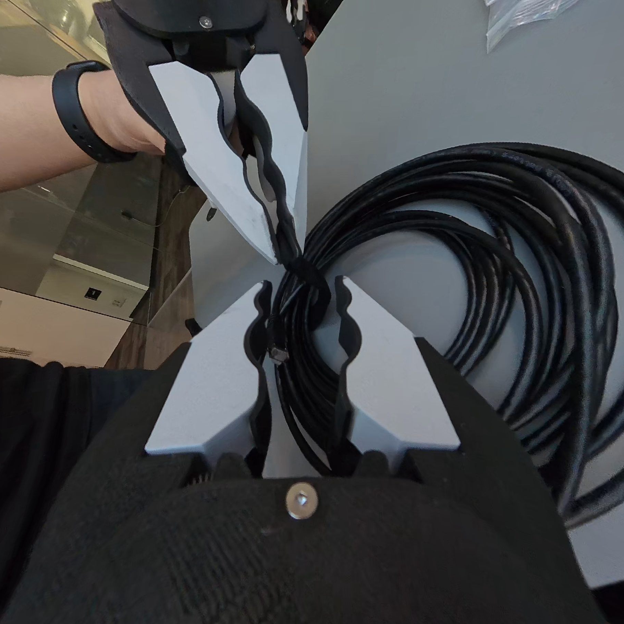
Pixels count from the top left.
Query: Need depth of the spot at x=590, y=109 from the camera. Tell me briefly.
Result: About 5.6 inches from the camera.
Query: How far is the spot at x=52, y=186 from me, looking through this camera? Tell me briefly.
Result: I'd say 73.7 inches.
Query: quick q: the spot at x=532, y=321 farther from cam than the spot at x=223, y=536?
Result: Yes.
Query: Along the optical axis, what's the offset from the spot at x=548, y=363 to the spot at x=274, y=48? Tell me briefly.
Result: It's 0.8 inches deeper.
